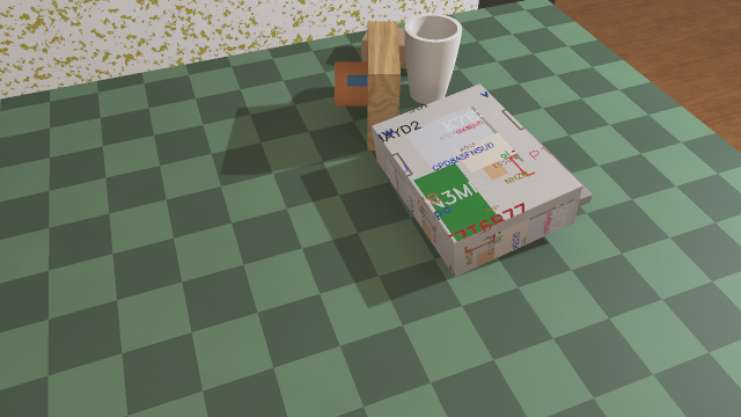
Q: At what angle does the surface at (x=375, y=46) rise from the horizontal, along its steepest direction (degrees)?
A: 0°
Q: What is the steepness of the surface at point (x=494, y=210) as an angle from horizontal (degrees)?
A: 8°
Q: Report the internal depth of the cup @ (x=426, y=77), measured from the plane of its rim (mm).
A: 77 mm
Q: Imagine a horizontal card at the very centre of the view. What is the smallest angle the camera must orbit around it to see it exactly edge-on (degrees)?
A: 46°
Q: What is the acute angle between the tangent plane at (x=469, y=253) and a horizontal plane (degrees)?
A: 90°
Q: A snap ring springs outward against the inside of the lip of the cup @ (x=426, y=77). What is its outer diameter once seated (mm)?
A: 50 mm
